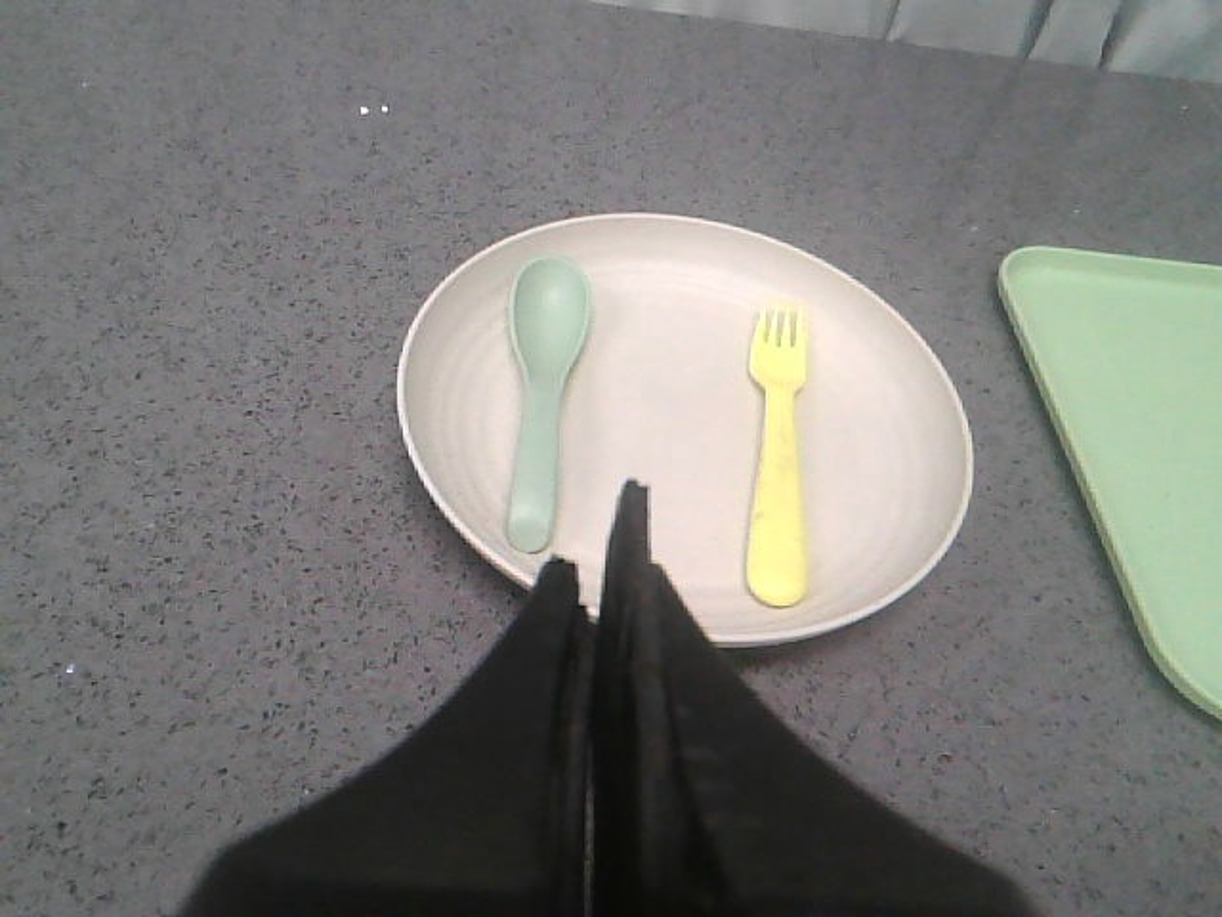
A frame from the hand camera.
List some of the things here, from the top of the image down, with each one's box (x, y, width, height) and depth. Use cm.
beige plate: [397, 214, 575, 432]; 40.6 cm
green tray: [999, 246, 223, 470]; 46.0 cm
green spoon: [508, 258, 82, 294]; 41.2 cm
yellow fork: [747, 308, 61, 300]; 34.5 cm

